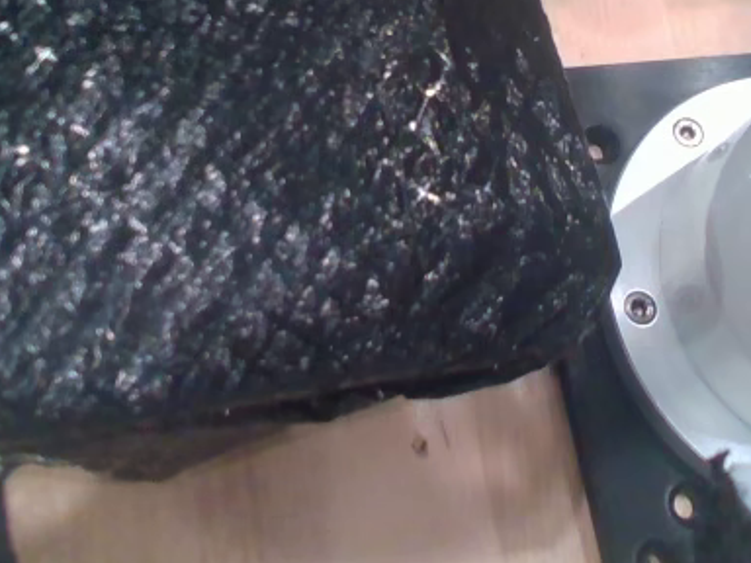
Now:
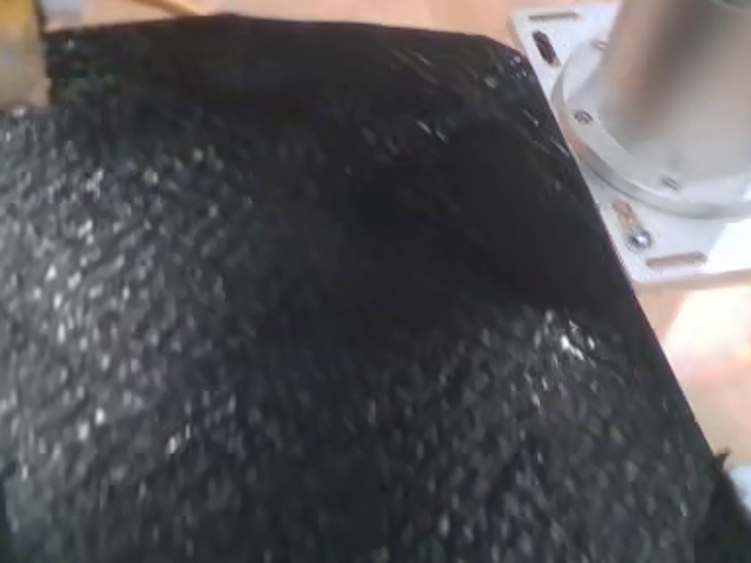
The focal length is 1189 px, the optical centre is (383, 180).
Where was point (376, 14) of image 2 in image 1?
out of view
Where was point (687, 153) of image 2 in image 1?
out of view
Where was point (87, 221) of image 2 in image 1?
out of view
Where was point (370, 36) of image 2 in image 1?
out of view
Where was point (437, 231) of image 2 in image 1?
out of view
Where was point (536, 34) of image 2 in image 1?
out of view
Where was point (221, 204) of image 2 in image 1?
out of view
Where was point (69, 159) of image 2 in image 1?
out of view
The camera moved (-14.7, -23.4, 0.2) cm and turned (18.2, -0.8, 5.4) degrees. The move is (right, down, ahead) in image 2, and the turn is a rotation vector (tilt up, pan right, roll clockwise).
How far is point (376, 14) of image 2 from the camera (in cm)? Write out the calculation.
In image 1: out of view, so can't triangulate
Estimated depth: about 61.5 cm
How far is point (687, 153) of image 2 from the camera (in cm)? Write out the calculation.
In image 1: out of view, so can't triangulate
Estimated depth: about 53.2 cm
